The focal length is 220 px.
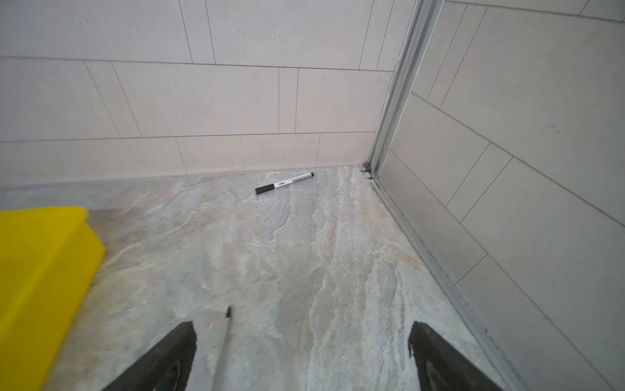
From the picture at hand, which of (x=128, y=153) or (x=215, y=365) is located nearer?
(x=215, y=365)

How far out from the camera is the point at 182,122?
1.484ft

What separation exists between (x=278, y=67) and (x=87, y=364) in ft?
1.606

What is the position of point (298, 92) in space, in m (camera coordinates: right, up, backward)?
(-0.011, 0.228, -0.462)

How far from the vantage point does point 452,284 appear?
390mm

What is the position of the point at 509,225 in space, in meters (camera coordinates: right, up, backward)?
(0.283, -0.023, -0.299)

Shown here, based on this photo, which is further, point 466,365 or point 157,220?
point 157,220

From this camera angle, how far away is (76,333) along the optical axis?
0.253m

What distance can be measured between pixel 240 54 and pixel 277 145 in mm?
185

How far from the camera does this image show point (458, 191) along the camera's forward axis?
0.374 m

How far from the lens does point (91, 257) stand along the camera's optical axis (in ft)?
0.975

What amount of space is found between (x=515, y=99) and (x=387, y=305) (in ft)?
0.999

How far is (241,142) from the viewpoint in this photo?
0.506m

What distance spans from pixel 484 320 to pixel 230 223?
435 mm

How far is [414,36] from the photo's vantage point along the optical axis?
416 mm

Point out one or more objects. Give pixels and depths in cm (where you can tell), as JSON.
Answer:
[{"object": "black marker", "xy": [284, 182], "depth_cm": 47.1}, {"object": "thin shaft", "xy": [224, 338], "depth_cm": 26.0}, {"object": "bin", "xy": [40, 254]}]

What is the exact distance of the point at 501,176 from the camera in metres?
0.306

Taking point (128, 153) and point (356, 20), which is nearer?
point (356, 20)
